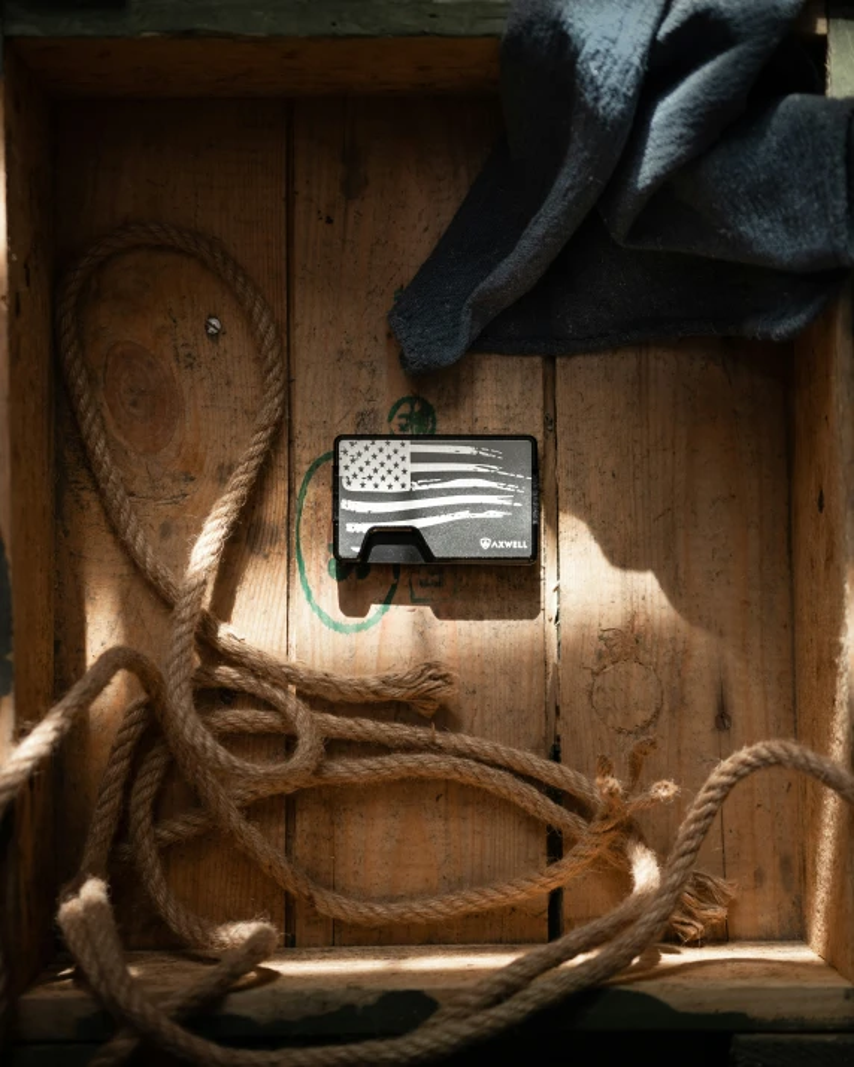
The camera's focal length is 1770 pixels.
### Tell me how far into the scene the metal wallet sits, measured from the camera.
0.762 m

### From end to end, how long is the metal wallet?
0.088 m

